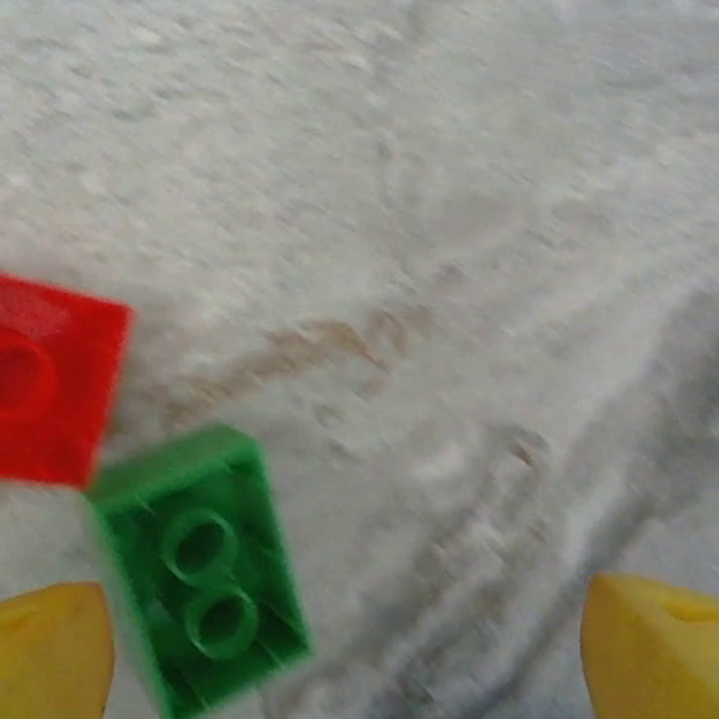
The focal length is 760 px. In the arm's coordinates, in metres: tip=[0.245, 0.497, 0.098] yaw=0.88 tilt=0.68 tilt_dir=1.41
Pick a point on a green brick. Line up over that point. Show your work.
Green brick: at (186, 521)
Spot straight below the gripper: (171, 490)
Gap right in the picture ≈ 0.001 m
Gap up in the picture ≈ -0.006 m
Picture right, in the arm's axes = (cos(yaw), sin(yaw)) = (cos(0.88), sin(0.88)) = (0.637, 0.771)
Picture up, in the arm's axes = (-sin(yaw), cos(yaw)) = (-0.771, 0.637)
Move = gap right × picture right + gap up × picture up = 0.001 × (0.637, 0.771) + (-0.006) × (-0.771, 0.637) = (0.005, -0.003) m
New position = tip + move = (0.245, 0.497) + (0.005, -0.003) = (0.250, 0.494) m
Distance to move = √(0.005² + (-0.003)²) = 0.006 m
Lined up to begin with (within 0.02 m)? 0.006 < 0.02, so yes
